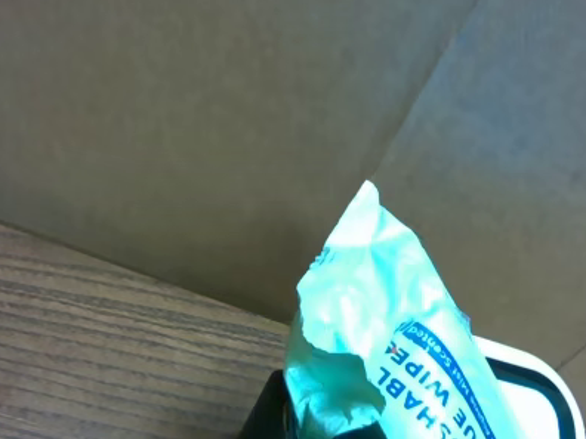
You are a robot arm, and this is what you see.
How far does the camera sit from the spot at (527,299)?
approximately 23 centimetres
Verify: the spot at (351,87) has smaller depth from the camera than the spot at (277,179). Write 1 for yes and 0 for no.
1
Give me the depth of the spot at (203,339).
approximately 23 centimetres
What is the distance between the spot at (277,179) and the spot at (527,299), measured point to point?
approximately 14 centimetres
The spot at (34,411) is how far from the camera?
approximately 19 centimetres
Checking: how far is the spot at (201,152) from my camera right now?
approximately 21 centimetres
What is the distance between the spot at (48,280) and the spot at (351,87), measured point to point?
approximately 16 centimetres
